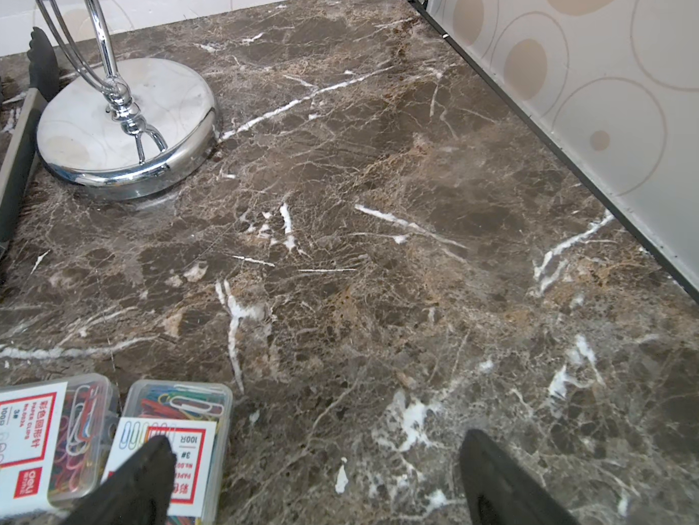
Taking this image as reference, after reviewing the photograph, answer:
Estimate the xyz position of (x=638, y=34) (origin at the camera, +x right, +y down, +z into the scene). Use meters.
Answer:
(0.234, -0.174, 0.300)

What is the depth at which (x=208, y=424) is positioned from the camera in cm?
15.9

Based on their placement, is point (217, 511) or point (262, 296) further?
point (262, 296)

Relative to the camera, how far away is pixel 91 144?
24.2 centimetres

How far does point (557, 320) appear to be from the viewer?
9.14 inches

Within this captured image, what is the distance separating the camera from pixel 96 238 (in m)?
0.229

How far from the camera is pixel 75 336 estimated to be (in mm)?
196

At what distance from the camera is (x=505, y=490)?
0.077 metres

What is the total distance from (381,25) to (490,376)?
364 mm

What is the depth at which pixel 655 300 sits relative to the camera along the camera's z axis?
24.6 cm

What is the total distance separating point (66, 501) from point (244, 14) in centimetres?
44.2

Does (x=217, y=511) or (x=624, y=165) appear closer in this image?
(x=217, y=511)

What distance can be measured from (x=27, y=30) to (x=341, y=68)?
1.172 ft

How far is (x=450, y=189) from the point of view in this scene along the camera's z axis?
0.278 metres

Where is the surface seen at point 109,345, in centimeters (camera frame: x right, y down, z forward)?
(-14.7, 4.8, 19.5)

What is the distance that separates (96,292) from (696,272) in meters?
0.467

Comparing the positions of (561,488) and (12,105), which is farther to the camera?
(12,105)

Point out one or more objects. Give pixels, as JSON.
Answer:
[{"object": "case", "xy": [174, 430]}]
